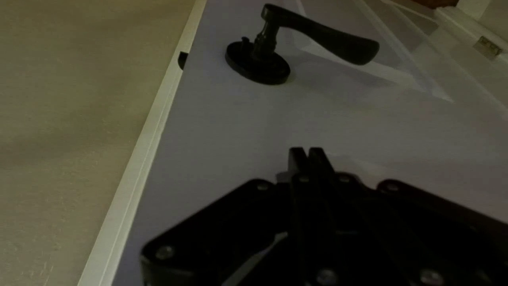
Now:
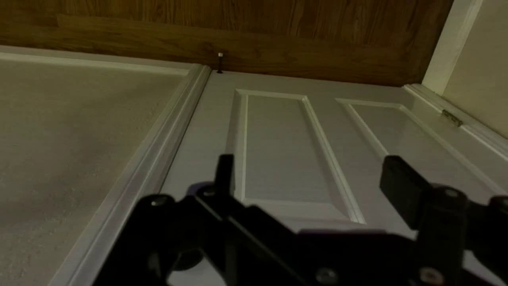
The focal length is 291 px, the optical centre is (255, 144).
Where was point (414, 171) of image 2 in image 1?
on the gripper
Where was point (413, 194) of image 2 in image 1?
on the gripper
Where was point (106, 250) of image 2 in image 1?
[156, 183]
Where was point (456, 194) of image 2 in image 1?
on the gripper
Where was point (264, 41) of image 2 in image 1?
out of view
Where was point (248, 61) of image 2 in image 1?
out of view
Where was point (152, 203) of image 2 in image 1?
on the gripper
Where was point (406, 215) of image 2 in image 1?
on the gripper
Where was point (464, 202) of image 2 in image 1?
on the gripper
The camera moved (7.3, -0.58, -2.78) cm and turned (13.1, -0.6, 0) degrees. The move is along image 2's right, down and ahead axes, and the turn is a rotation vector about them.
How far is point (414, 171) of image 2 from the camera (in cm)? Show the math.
Match in image 1: it moves with the camera, so can't triangulate
Depth by eye ≈ 13.9 cm
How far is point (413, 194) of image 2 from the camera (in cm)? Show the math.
Match in image 1: it moves with the camera, so can't triangulate
Depth by eye ≈ 13.1 cm
